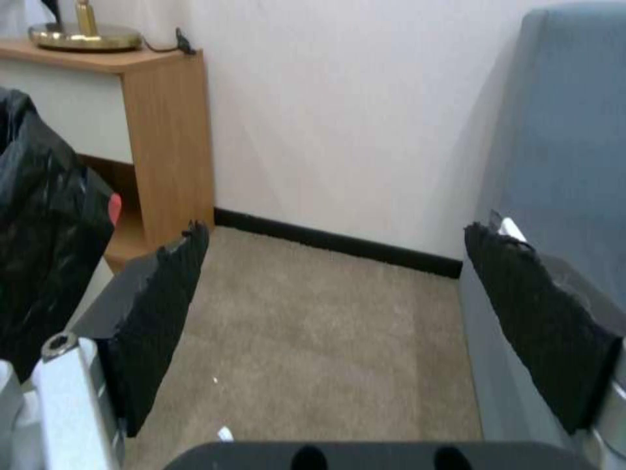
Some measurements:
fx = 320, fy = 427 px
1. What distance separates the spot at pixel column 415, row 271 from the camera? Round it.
40 inches
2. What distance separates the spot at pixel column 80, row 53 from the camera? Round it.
28 inches
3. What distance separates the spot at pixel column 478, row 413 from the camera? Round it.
26 inches
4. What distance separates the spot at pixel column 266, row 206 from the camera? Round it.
42 inches
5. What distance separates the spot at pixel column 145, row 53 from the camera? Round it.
31 inches
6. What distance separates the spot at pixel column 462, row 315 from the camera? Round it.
34 inches
